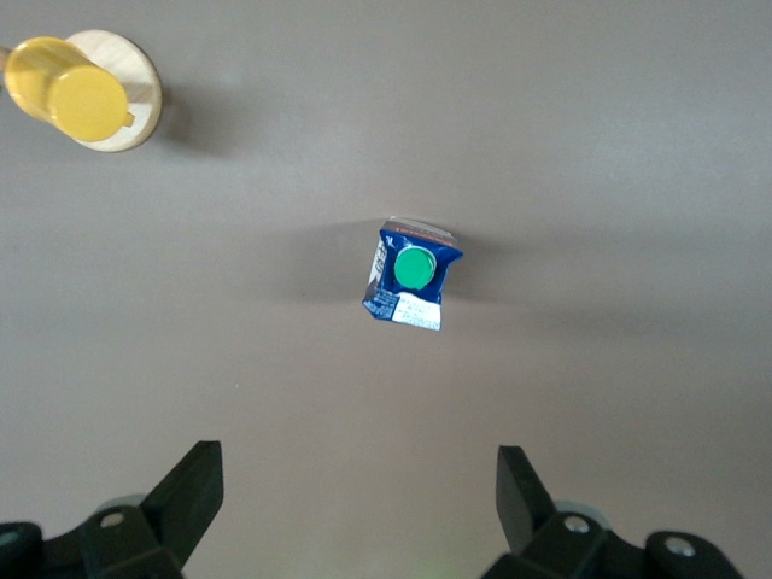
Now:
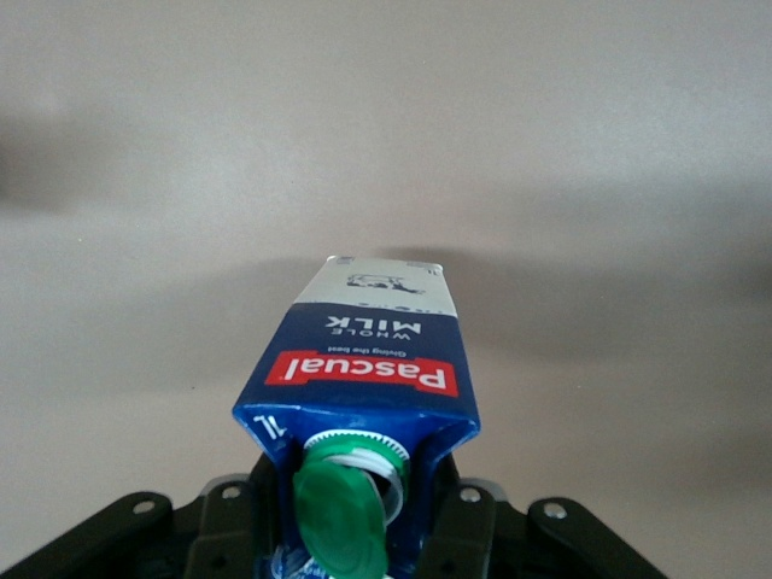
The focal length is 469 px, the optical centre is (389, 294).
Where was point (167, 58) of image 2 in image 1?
[316, 52]
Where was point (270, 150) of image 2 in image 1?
[382, 122]
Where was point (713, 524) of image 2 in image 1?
[679, 432]
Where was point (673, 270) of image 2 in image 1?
[664, 234]
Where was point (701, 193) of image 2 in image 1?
[688, 179]
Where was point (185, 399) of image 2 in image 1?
[295, 303]
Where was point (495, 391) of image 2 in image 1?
[525, 314]
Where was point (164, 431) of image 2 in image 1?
[277, 326]
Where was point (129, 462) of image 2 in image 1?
[247, 348]
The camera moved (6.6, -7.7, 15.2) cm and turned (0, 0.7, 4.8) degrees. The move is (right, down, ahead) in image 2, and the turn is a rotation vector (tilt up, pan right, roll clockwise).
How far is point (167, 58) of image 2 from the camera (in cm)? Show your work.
Match in image 1: (316, 52)
Lens distortion: small
Corrected for the turn = (316, 52) rotated by (0, -0.7, -4.8) degrees = (290, 59)
Parallax in x = 290 - 167 = 123 px
Pixels from centre = 290 - 389 = -99 px
Depth = (focal length × move right - pixels from centre × move ahead) / parallax = (469 × 6.6 - (-99) × 15.2) / 123 = (3095.4 - (-1504.8)) / 123 = 4600.2 / 123 = 37.4 cm
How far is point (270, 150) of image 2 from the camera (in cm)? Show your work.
Match in image 1: (382, 122)
Lens distortion: small
Corrected for the turn = (382, 122) rotated by (0, -0.7, -4.8) degrees = (362, 123)
Parallax in x = 362 - 270 = 92 px
Pixels from centre = 362 - 389 = -27 px
Depth = (focal length × move right - pixels from centre × move ahead) / parallax = (469 × 6.6 - (-27) × 15.2) / 92 = (3095.4 - (-410.4)) / 92 = 3505.8 / 92 = 38.1 cm
